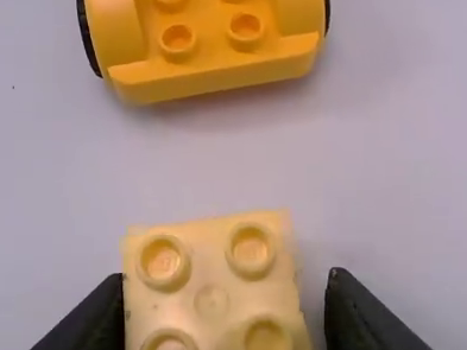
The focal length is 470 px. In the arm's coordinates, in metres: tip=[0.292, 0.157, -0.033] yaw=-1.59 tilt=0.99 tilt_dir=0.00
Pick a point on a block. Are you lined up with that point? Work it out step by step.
Block: at (216, 333)
Where the gripper would land if lowered vertically: (228, 297)
Error right in the picture ~ -0.002 m
Error up in the picture ~ -0.009 m
Picture right, in the arm's axes = (cos(yaw), sin(yaw)) = (cos(-1.59), sin(-1.59)) = (-0.019, -1.000)
Picture up, in the arm's axes = (-sin(yaw), cos(yaw)) = (1.000, -0.019)
Move = error right * picture right + error up * picture up = -0.002 * (-0.019, -1.000) + (-0.009) * (1.000, -0.019) = (-0.009, 0.002) m
New position = tip + move = (0.292, 0.157) + (-0.009, 0.002) = (0.283, 0.159) m
Distance to move = sqrt((-0.009)**2 + 0.002**2) = 0.009 m
Lined up (within 0.02 m)? 0.009 < 0.02, so yes
